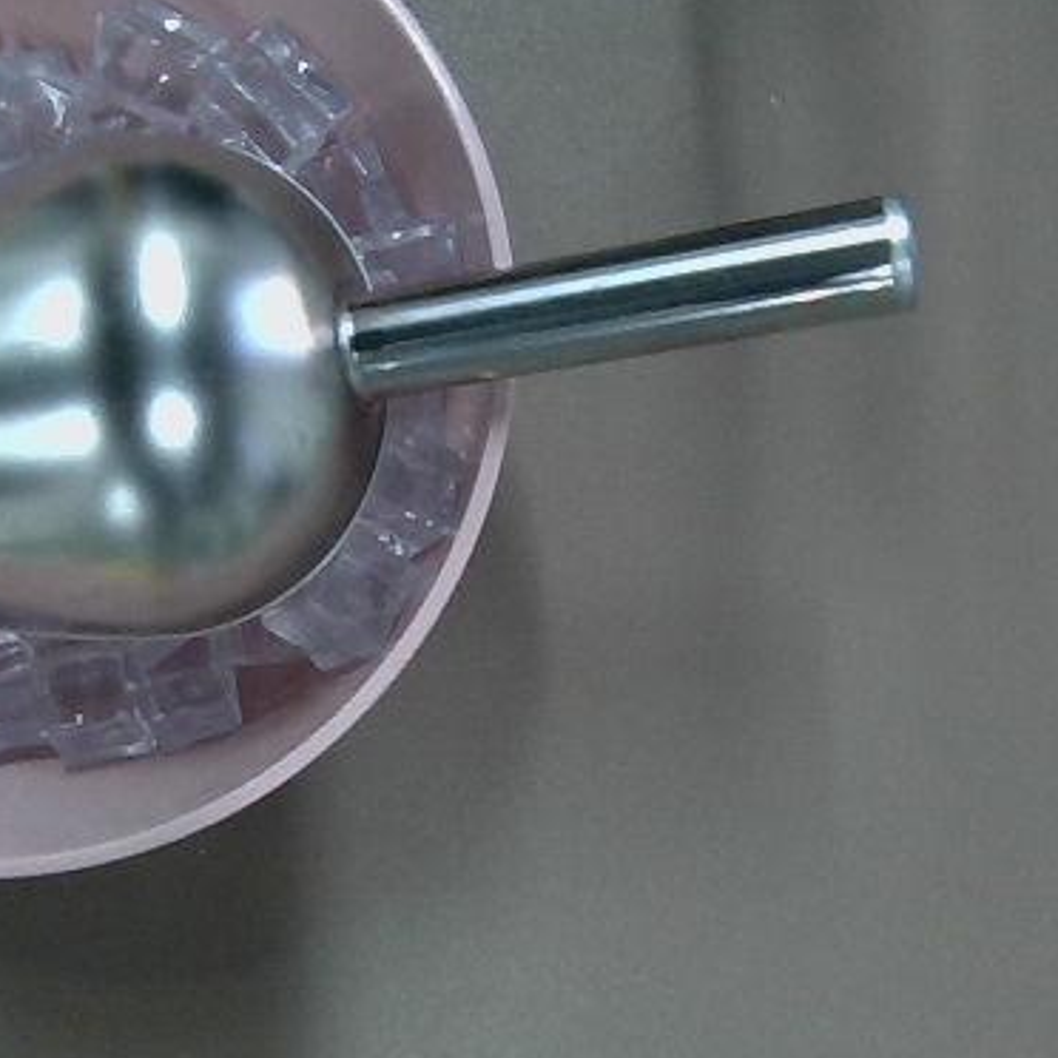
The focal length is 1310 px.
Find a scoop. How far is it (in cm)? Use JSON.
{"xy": [75, 399], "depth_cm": 22.9}
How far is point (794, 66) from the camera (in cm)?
33.6
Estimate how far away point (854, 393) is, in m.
0.34
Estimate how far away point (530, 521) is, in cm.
33.8
